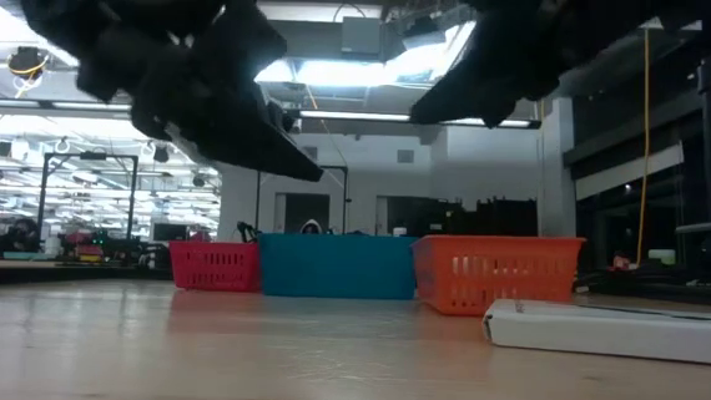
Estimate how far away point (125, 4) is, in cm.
33.5
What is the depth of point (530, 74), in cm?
25.3
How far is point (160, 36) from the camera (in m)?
0.326
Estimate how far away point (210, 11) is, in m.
0.339
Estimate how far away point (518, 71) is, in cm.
26.0
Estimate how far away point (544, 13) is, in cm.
23.1
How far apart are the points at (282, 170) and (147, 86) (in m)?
0.105
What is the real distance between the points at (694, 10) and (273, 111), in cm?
30.6
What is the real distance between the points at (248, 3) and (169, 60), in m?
0.099
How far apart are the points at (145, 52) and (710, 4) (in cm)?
40.0
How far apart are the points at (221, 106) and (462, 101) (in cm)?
16.7
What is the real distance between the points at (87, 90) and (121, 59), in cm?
4.8
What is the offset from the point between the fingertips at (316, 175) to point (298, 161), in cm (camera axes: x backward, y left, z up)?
0.6, 1.3, 0.9
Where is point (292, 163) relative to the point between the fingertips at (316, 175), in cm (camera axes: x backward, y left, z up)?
0.6, 1.7, 0.8
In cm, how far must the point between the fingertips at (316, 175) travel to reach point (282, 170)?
2.6
